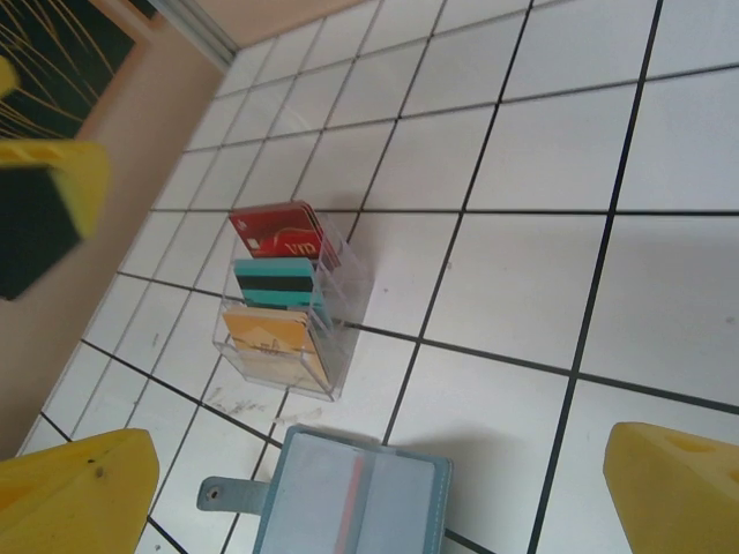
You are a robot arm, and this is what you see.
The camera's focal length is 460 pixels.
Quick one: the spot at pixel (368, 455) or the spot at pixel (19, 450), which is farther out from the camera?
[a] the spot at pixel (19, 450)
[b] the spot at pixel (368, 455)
[a] the spot at pixel (19, 450)
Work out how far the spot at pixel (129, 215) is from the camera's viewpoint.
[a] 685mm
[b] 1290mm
[a] 685mm
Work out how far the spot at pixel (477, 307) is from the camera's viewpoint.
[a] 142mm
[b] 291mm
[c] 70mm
[b] 291mm
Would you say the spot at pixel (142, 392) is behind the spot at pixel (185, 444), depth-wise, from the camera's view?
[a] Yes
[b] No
[a] Yes
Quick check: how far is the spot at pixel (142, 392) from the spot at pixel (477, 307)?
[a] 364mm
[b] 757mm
[a] 364mm
